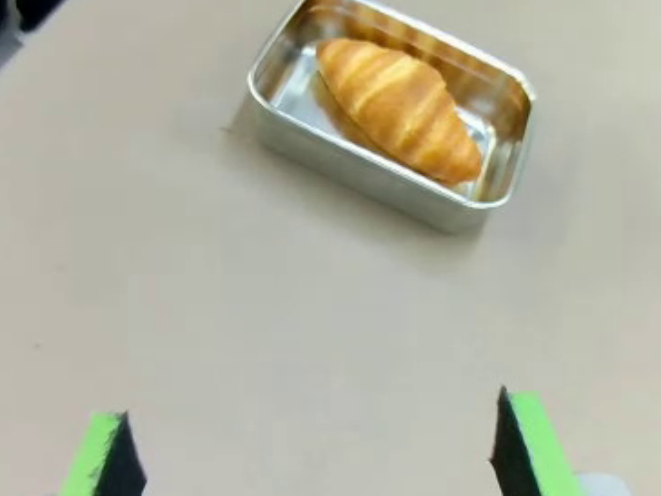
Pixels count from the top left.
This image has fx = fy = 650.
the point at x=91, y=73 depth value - 44.2 centimeters
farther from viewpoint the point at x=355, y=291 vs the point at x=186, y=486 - The point at x=355, y=291
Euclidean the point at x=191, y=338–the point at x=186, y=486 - 8.7 centimeters
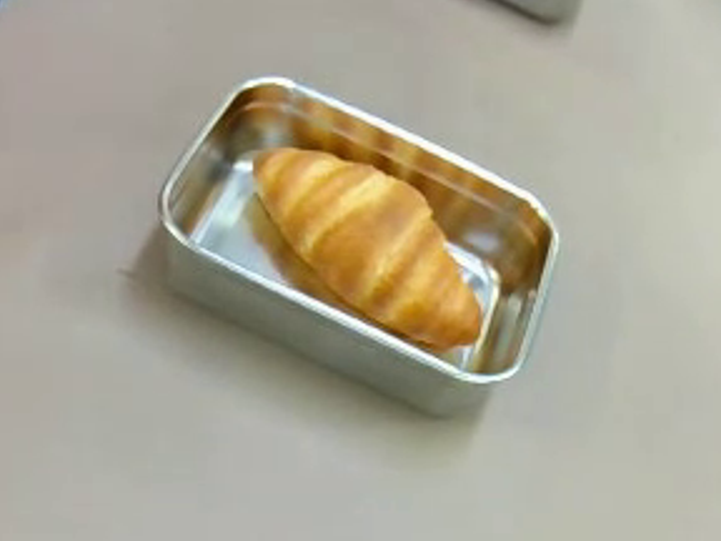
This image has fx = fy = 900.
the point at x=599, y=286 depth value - 53.3 centimeters
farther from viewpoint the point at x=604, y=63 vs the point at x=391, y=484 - The point at x=604, y=63
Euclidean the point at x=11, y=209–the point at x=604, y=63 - 45.0 centimeters
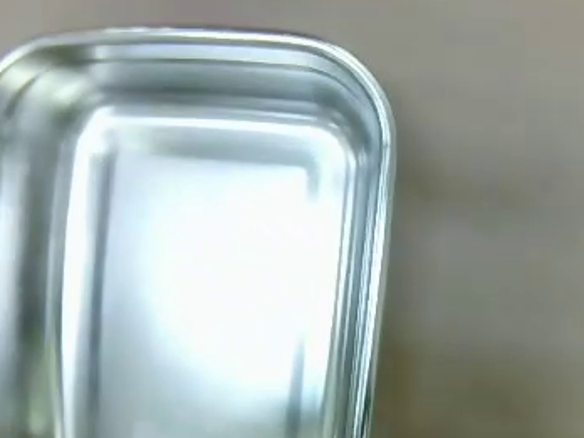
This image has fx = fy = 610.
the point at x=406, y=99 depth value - 18.9 centimeters
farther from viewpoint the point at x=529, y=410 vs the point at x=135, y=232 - The point at x=135, y=232
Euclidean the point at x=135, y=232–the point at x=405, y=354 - 10.1 centimeters
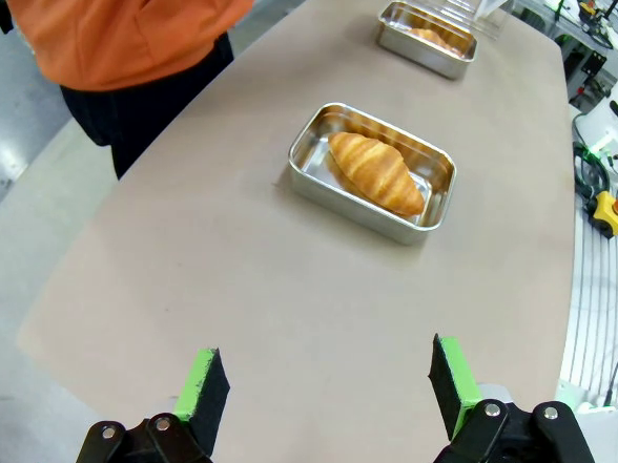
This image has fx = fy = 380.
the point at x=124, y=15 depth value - 35.1 centimeters
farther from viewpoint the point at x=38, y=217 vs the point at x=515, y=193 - The point at x=38, y=217
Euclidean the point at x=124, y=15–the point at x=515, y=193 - 57.6 centimeters
